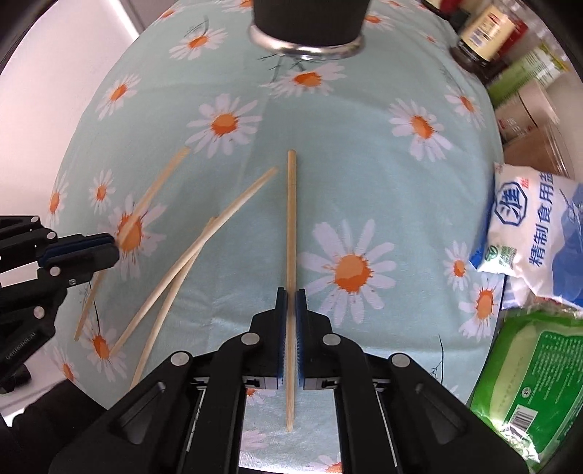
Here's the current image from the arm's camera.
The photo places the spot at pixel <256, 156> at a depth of 0.137 m.
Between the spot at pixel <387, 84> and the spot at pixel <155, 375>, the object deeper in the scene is the spot at pixel <387, 84>.
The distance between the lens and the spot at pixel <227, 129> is 0.139 m.
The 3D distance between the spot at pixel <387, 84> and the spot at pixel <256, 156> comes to 0.135 m.
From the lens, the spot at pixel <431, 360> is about 0.129 m away.
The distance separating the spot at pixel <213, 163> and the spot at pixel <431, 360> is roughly 0.216 m.
